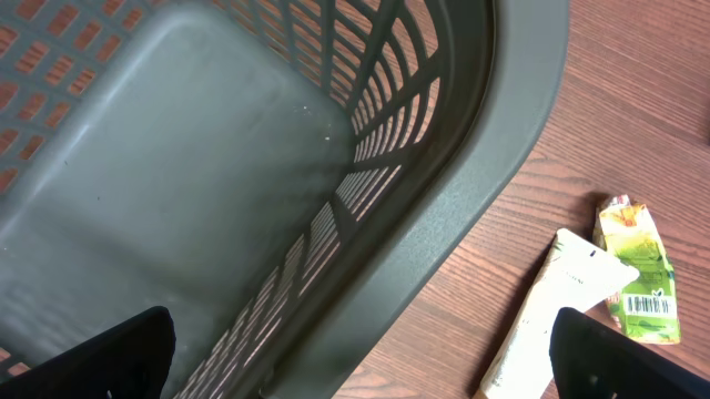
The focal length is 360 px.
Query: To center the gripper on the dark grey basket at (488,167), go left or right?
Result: Right.
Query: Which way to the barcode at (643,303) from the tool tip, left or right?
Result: Right.
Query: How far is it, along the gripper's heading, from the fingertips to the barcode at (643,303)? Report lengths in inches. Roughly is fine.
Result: About 8 in.
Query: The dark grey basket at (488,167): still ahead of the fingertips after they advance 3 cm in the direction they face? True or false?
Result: False.
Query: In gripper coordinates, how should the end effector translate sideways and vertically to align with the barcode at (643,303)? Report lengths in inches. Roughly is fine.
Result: 11 in to the right, then 7 in down.
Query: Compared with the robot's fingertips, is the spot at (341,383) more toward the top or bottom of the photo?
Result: Bottom.
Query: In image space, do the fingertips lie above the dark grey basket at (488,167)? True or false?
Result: False.
